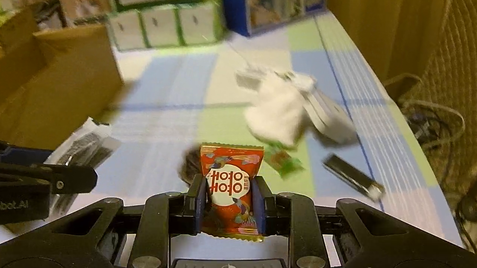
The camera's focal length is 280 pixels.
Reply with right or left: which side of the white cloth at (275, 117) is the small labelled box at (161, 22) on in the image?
Left.
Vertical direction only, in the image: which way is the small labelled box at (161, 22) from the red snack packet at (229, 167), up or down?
Up.
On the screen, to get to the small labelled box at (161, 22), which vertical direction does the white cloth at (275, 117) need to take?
Up.
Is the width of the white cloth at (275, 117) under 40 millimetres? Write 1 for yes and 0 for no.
0
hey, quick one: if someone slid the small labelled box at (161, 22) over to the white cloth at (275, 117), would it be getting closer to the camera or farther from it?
Closer.
